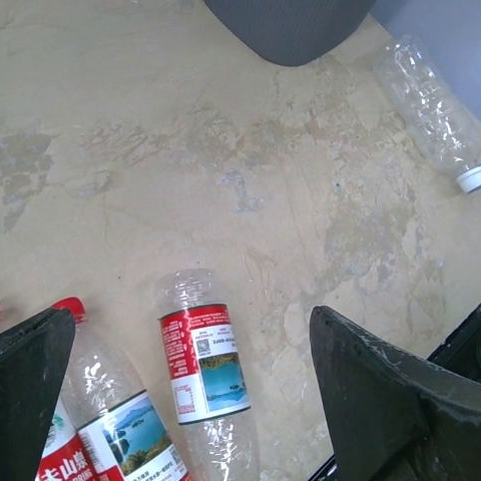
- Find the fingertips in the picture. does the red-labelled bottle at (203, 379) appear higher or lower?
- lower
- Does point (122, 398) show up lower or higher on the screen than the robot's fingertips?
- lower
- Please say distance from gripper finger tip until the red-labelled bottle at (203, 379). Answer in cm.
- 21.8 centimetres
